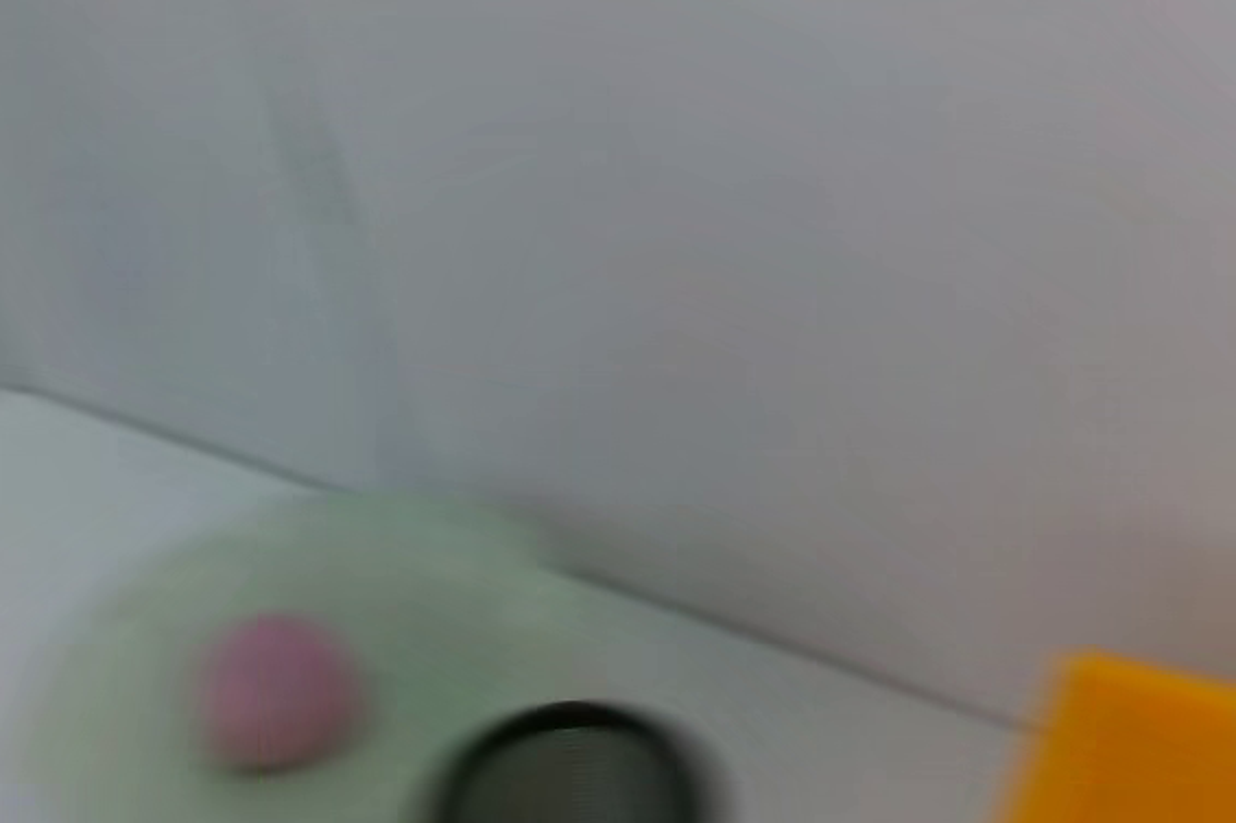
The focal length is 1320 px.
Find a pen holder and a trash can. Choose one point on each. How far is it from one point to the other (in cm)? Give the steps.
Pen holder: at (571, 791), depth ≈ 39.5 cm
Trash can: at (1127, 767), depth ≈ 36.0 cm
Offset in the image plane ≈ 15.1 cm
Depth offset = 39.5 − 36.0 = 3.5 cm
Distance = √(offset in the image plane² + depth offset²) = √(15.1² + 3.5²) = 15.5 cm
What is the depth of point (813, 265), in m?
0.453
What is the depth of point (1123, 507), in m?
0.424
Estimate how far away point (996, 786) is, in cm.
48.1
